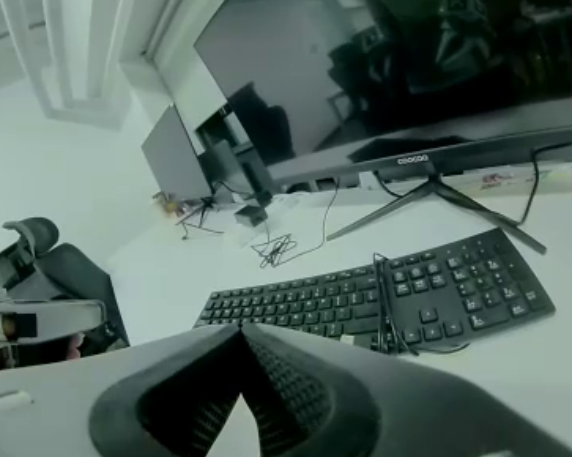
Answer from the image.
Query: I want to know how far pixel (x=360, y=60) is from the camera. (Unit: cm) No need to be exact.
Result: 26 centimetres
Query: How far is pixel (x=194, y=96) from me, looking through this camera? (Unit: cm) No need to be exact.
Result: 116 centimetres
Query: how far away is pixel (x=78, y=51) from the camera in this shot
(Unit: cm) No need to be exact.
Result: 89 centimetres
Query: Length of the straight line joining pixel (x=440, y=174) and pixel (x=78, y=51)? (Unit: cm) No need to be exact.
Result: 192 centimetres
